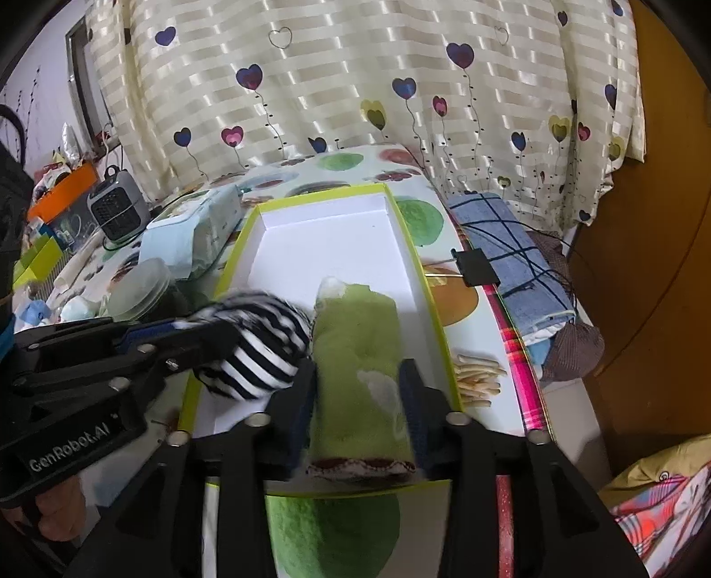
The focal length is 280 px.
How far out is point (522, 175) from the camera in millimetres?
558

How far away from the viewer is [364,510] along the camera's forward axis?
109mm

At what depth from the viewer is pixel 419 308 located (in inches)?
7.45

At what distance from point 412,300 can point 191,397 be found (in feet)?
0.552

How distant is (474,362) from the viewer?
165 millimetres

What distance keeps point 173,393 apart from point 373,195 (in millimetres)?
278

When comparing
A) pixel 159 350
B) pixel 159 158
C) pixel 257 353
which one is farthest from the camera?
pixel 159 158

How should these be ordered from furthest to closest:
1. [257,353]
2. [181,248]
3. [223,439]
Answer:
[181,248] → [257,353] → [223,439]

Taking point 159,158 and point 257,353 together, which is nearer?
point 257,353

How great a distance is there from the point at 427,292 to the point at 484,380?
67 mm

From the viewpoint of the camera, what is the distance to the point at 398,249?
25.2 centimetres

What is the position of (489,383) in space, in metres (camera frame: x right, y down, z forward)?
(0.085, 0.059, 0.152)

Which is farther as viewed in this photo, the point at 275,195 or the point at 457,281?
the point at 275,195

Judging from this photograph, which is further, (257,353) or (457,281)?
(457,281)

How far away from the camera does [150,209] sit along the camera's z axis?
0.490 m

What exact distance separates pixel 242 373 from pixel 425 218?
24.0 centimetres

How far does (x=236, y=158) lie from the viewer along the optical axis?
1.733ft

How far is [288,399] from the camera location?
0.288 ft

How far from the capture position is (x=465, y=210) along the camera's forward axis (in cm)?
56.7

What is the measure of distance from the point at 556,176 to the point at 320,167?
2.055 ft

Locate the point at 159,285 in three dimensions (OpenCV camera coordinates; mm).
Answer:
(-154, -4, 177)

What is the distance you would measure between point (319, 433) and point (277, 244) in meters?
0.222

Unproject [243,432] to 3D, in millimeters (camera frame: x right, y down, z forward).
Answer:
(-33, 42, 68)
